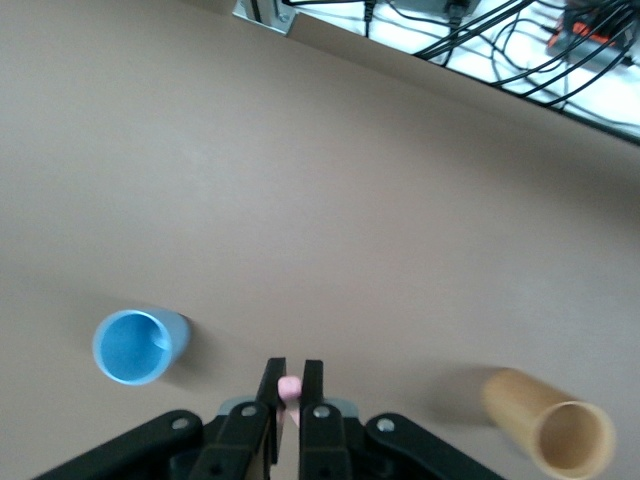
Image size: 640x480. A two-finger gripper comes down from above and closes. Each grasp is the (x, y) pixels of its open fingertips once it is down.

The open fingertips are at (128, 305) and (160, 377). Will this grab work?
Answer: Yes

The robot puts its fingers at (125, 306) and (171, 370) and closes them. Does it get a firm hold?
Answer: Yes

